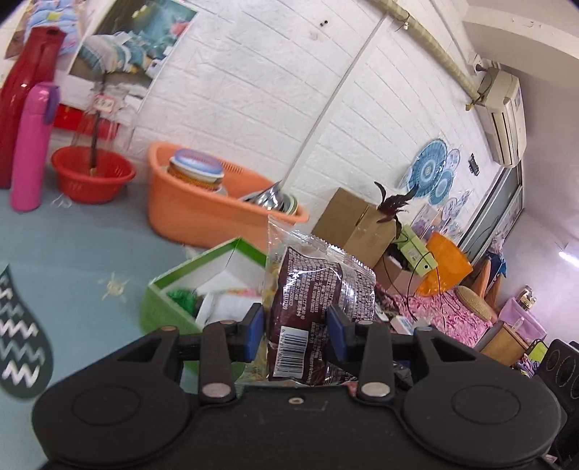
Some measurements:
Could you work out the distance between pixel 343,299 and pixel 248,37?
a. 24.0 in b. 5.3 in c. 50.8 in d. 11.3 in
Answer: a
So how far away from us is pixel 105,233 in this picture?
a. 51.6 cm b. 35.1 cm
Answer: b
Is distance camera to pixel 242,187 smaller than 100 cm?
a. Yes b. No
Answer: a
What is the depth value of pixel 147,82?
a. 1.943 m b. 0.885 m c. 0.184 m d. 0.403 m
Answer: d
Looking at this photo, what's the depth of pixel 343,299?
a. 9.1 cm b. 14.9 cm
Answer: b
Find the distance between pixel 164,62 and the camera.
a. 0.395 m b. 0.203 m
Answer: a
